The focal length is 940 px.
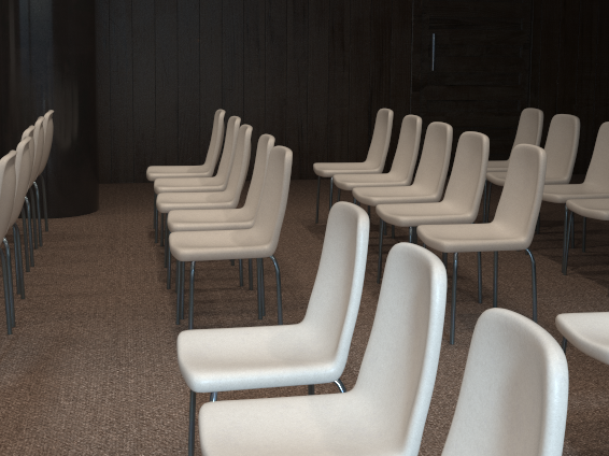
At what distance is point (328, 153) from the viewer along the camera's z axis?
949 cm

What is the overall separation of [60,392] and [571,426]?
1968mm

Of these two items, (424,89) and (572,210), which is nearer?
(572,210)

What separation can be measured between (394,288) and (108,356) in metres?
2.14

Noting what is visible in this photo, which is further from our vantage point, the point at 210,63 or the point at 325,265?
the point at 210,63

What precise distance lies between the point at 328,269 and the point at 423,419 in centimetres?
97

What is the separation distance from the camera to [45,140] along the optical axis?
634 centimetres

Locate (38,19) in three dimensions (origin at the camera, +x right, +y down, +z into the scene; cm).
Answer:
(-201, -157, 702)

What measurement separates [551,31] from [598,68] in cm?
68

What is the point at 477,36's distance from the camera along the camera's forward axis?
958 cm

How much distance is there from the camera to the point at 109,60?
8880mm

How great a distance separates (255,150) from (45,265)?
3783 mm

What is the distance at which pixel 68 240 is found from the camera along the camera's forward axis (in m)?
6.57

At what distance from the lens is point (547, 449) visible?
154 cm

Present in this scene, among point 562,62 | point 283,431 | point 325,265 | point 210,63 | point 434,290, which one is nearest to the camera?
point 434,290

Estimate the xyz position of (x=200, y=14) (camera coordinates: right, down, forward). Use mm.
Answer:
(-1002, -2059, 8962)

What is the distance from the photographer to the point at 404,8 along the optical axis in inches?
368

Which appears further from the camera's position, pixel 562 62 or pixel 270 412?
pixel 562 62

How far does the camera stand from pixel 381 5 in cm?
930

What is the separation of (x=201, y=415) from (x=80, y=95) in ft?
17.5

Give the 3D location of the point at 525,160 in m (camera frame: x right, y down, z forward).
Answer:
(1.10, -0.34, 4.67)

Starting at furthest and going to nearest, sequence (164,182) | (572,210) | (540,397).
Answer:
(164,182), (572,210), (540,397)

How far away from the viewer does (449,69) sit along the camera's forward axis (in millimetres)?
9593
